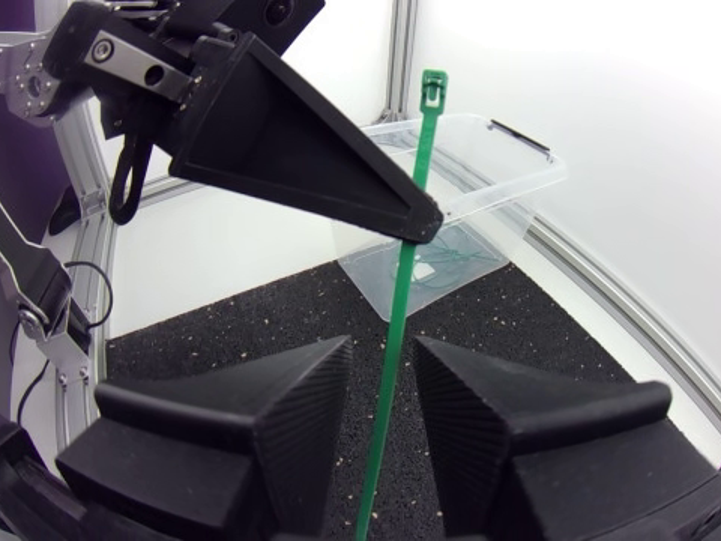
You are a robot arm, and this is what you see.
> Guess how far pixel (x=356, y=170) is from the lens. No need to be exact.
10 centimetres
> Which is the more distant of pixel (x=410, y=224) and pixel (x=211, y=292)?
Pixel (x=211, y=292)
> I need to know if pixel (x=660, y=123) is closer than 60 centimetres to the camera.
Yes
